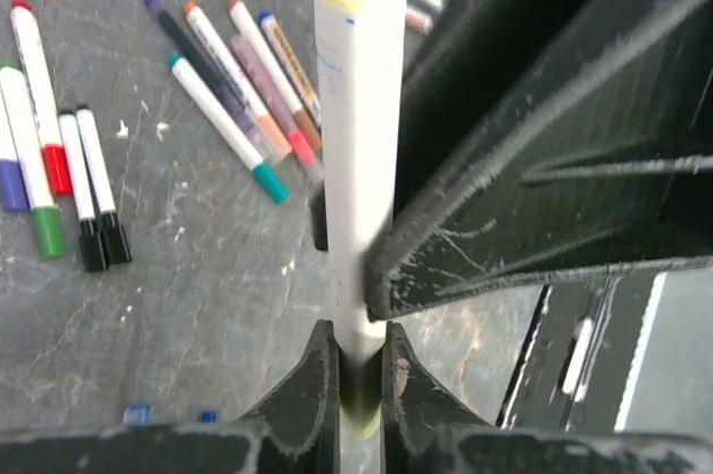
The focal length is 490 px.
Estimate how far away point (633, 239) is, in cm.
10.6
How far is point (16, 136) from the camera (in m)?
0.29
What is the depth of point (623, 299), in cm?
46.2
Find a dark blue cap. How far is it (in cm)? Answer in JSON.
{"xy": [9, 179], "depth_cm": 28.5}
